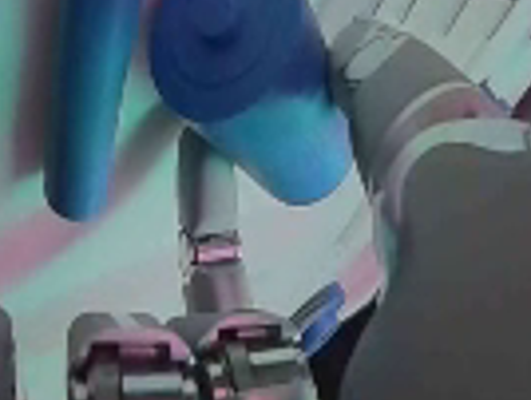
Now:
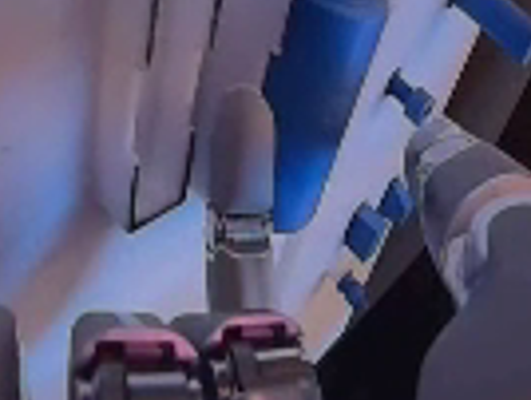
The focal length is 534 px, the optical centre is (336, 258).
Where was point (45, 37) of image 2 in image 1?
out of view
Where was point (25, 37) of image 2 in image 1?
out of view
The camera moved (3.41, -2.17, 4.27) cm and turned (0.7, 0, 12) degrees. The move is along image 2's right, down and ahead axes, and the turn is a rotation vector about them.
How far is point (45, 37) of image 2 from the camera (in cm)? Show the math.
Same point in image 1: out of view, so can't triangulate
Depth by eye ≈ 8.5 cm
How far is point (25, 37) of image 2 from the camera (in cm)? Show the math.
Same point in image 1: out of view, so can't triangulate
Depth by eye ≈ 8.2 cm
